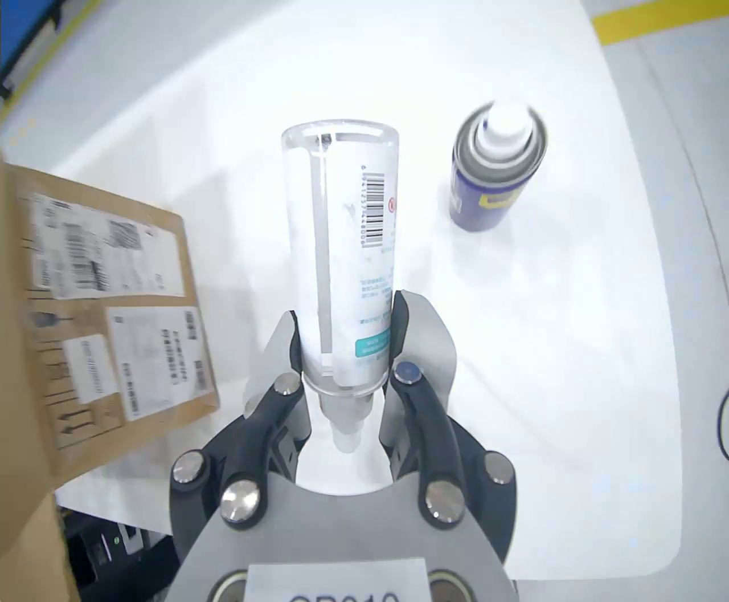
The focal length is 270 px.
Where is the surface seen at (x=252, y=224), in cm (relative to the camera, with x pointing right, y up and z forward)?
(-11.2, 7.3, 29.3)

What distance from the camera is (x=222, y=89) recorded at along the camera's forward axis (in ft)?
0.99

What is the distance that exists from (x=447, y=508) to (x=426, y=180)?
0.768 ft

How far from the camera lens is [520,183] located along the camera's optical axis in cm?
13.5

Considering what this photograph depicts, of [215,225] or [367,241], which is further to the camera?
[215,225]

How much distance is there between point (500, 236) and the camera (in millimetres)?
219

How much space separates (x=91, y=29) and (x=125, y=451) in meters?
0.66

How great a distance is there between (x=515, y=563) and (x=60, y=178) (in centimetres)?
49.5

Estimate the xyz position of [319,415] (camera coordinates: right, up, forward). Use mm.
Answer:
(-37, -121, 274)

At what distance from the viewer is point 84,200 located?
0.22 meters

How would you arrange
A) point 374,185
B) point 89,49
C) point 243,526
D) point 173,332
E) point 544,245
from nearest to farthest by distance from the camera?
1. point 243,526
2. point 374,185
3. point 544,245
4. point 173,332
5. point 89,49

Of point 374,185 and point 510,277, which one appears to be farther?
point 510,277

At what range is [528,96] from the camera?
0.21 m

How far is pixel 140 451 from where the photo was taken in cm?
35.9

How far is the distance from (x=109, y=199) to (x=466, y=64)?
0.34m

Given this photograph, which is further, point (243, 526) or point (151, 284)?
point (151, 284)

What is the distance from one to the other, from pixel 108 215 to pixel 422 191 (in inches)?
11.15

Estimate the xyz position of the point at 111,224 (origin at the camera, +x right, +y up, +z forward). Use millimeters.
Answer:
(-223, 64, 243)

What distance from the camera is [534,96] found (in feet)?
0.68

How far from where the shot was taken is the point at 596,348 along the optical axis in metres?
0.20

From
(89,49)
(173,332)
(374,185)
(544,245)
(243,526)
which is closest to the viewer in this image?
(243,526)

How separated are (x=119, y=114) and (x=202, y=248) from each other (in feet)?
0.84

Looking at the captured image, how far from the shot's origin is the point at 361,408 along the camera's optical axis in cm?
11.3
